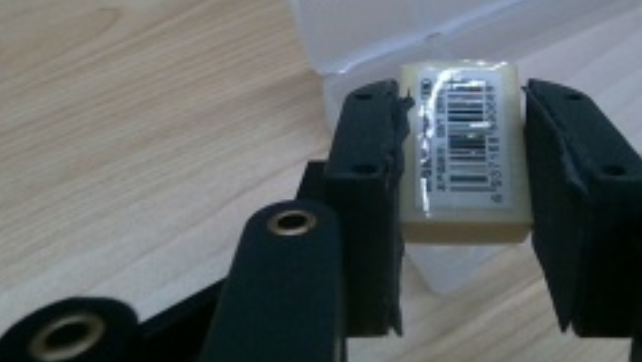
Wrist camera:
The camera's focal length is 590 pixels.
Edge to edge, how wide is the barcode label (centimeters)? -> Probably around 1.5 cm.
